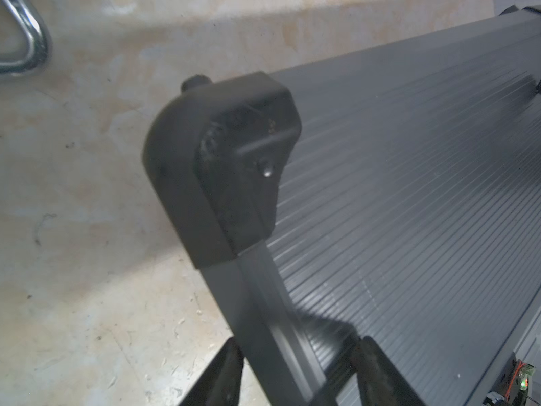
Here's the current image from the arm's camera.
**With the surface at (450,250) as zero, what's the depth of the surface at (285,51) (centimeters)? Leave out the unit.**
6.7

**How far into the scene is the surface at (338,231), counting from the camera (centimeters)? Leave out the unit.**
8.8

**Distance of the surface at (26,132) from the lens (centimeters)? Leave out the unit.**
12.7

